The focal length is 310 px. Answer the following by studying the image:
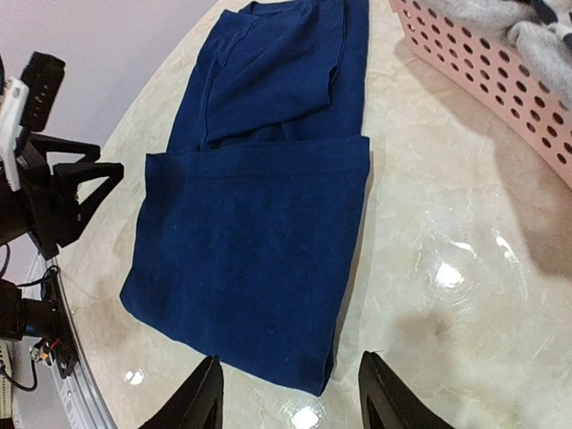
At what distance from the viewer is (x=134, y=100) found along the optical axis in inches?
17.92

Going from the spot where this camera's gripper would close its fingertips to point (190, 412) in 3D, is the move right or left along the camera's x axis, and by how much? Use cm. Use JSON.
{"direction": "left", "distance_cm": 2.5}

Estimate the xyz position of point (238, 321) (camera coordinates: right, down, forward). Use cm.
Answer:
(-3.7, 8.0, 21.6)

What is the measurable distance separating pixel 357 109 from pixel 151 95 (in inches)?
13.71

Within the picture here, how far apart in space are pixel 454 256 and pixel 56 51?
58.8 cm

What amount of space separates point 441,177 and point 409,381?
0.142 meters

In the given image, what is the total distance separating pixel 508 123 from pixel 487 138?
0.069ft

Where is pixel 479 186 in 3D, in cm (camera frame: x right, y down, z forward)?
(13.3, -1.9, 18.2)

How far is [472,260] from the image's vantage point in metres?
0.173

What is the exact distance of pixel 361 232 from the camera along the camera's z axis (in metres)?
0.215

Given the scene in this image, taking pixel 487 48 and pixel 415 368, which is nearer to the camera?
pixel 487 48

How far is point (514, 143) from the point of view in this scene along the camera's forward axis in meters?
0.176

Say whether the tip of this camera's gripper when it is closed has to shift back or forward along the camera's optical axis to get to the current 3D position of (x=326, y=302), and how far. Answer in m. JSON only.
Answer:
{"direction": "forward", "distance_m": 0.092}

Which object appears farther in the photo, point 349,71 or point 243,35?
point 243,35

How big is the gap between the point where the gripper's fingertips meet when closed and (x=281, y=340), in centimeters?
10.7

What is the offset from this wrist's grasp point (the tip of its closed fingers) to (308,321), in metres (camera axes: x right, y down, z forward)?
(0.012, 0.016, 0.094)

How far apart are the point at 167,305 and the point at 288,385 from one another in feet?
0.481

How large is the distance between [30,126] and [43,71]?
1.54 inches

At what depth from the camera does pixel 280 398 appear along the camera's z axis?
0.203 m

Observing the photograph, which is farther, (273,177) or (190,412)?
(273,177)

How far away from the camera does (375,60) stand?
0.825 feet

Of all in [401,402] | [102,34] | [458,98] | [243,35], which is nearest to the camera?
[401,402]

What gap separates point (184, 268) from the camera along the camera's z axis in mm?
271

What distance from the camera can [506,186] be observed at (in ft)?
0.567

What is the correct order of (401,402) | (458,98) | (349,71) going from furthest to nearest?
(349,71) > (458,98) > (401,402)

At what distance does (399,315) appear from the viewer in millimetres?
185

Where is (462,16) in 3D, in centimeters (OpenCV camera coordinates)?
(9.1, -10.2, 11.8)
